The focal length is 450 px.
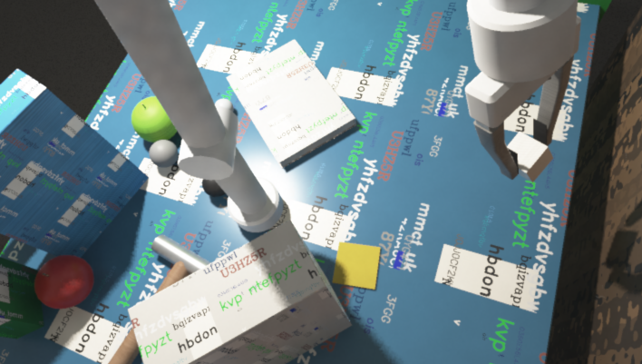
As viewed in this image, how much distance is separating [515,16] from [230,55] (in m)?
0.561

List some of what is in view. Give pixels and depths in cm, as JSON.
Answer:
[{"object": "ball", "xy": [163, 153], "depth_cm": 66.6}, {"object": "cube", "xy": [530, 156], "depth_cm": 46.8}, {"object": "book", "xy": [290, 103], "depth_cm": 69.1}, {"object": "box", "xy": [238, 316], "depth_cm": 35.6}]

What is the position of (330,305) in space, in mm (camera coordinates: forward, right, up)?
(417, 9, -114)

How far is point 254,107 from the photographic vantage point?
69.8 cm

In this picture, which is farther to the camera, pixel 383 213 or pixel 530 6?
pixel 383 213

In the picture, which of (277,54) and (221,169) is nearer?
(221,169)

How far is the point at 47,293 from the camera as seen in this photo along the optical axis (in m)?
0.575

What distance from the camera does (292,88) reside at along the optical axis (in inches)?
27.65

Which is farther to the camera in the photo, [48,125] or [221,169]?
[48,125]

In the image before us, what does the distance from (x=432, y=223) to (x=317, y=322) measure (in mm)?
228

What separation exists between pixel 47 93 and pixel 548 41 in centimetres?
49.7

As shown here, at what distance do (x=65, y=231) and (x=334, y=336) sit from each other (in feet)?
1.277

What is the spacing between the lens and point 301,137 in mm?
662

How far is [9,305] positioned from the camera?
0.574 m

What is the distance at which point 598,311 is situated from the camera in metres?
0.566

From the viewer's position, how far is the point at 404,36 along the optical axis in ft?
2.417

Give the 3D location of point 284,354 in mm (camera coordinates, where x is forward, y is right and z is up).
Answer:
(501, -41, -191)

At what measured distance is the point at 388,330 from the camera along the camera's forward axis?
21.72 inches
